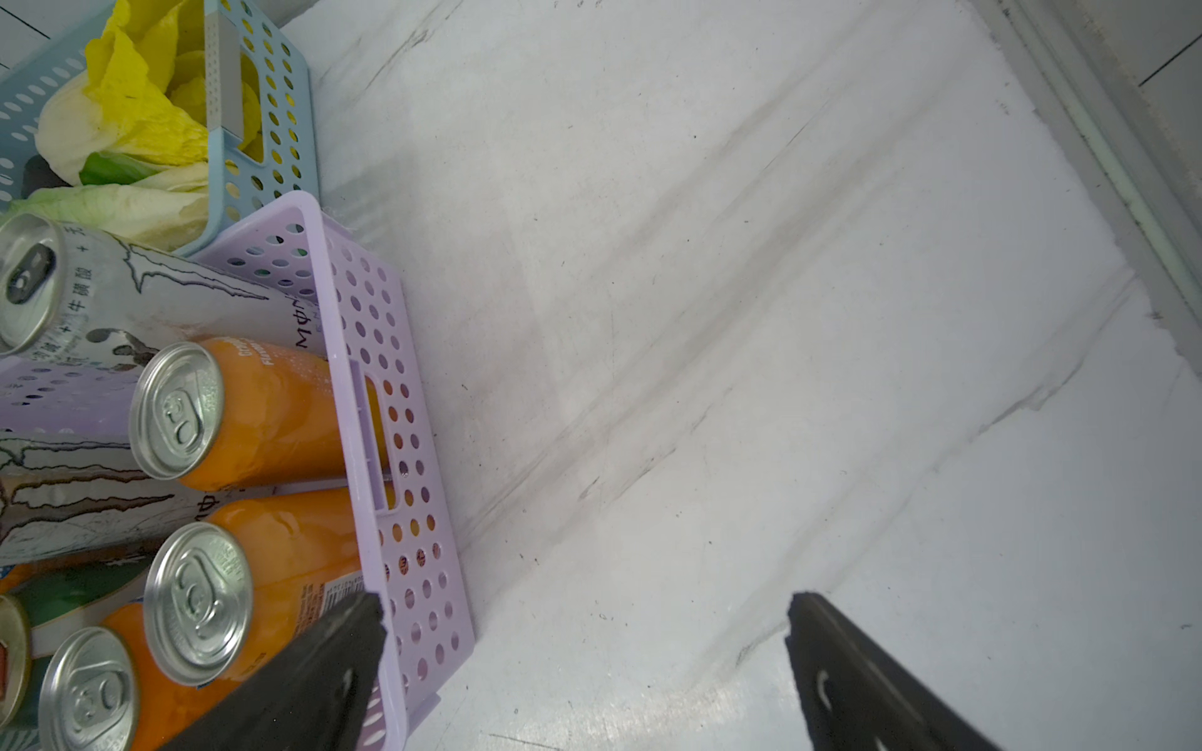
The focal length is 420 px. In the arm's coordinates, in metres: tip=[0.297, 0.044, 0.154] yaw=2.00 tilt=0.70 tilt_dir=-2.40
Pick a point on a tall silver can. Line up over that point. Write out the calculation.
Tall silver can: pixel (97, 298)
Going straight down, the gripper lands at: (656, 529)
Error right in the picture: about -0.204 m
Error up in the picture: about 0.091 m
Picture right, in the arm's axes = (cos(yaw), sin(yaw)) = (cos(2.00), sin(2.00)) = (-0.416, 0.909)
Picture up, in the arm's axes = (-sin(yaw), cos(yaw)) = (-0.909, -0.416)
Move = error right * picture right + error up * picture up = -0.204 * (-0.416, 0.909) + 0.091 * (-0.909, -0.416) = (0.002, -0.223) m
Goal = tip + move = (0.297, 0.044) + (0.002, -0.223) = (0.299, -0.179) m
Distance to move = sqrt(0.002^2 + (-0.223)^2) = 0.223 m
Lined up before the move (within 0.02 m)? 0.223 >= 0.02, so no
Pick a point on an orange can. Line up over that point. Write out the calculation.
Orange can: pixel (231, 413)
Going straight down, the gripper lands at: (656, 529)
Error right in the picture: about -0.158 m
Error up in the picture: about 0.050 m
Picture right, in the arm's axes = (cos(yaw), sin(yaw)) = (cos(2.00), sin(2.00)) = (-0.416, 0.909)
Picture up, in the arm's axes = (-sin(yaw), cos(yaw)) = (-0.909, -0.416)
Move = error right * picture right + error up * picture up = -0.158 * (-0.416, 0.909) + 0.050 * (-0.909, -0.416) = (0.020, -0.164) m
Goal = tip + move = (0.297, 0.044) + (0.020, -0.164) = (0.317, -0.120) m
Distance to move = sqrt(0.020^2 + (-0.164)^2) = 0.165 m
Lined up before the move (within 0.02 m)? 0.165 >= 0.02, so no
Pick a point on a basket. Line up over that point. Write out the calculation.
Basket: pixel (248, 183)
Going straight down, the gripper lands at: (656, 529)
Error right in the picture: about -0.231 m
Error up in the picture: about 0.186 m
Picture right, in the arm's axes = (cos(yaw), sin(yaw)) = (cos(2.00), sin(2.00)) = (-0.416, 0.909)
Picture up, in the arm's axes = (-sin(yaw), cos(yaw)) = (-0.909, -0.416)
Move = error right * picture right + error up * picture up = -0.231 * (-0.416, 0.909) + 0.186 * (-0.909, -0.416) = (-0.073, -0.287) m
Goal = tip + move = (0.297, 0.044) + (-0.073, -0.287) = (0.224, -0.243) m
Distance to move = sqrt((-0.073)^2 + (-0.287)^2) = 0.296 m
Lined up before the move (within 0.02 m)? 0.296 >= 0.02, so no
